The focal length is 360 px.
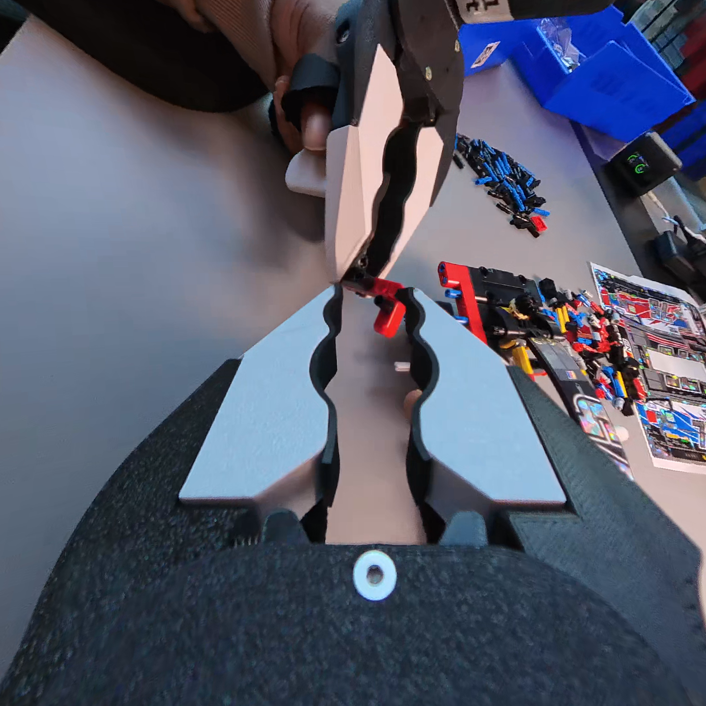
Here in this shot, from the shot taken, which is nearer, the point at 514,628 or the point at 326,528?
the point at 514,628

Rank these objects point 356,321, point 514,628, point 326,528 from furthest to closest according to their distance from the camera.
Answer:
1. point 356,321
2. point 326,528
3. point 514,628

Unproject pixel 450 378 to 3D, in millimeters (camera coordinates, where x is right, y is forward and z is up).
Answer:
(25, 89, -5)

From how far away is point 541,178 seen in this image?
39.1 centimetres

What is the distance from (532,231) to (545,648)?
359 mm

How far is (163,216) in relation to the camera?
0.18 metres

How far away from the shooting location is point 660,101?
1.663 ft

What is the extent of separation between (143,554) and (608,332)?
0.37 meters

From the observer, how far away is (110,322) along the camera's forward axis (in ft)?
0.52

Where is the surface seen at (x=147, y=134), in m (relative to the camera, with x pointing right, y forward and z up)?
(-0.112, 0.197, 0.122)

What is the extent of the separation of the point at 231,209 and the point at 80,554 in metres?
0.18

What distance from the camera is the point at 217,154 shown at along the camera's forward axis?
21.1 centimetres

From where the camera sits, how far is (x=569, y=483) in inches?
2.57

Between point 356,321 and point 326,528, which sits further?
point 356,321

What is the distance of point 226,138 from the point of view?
21.9cm

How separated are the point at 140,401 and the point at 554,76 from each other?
0.62 meters

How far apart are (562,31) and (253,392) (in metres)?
0.79

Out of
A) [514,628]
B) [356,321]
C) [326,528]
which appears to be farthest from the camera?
[356,321]

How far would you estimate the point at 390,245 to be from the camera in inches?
6.77

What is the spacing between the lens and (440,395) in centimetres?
8.4

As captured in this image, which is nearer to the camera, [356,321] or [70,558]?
[70,558]

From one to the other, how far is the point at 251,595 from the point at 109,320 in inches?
5.74

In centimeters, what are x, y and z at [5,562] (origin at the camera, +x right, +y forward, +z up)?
(-10.5, 12.4, -6.2)
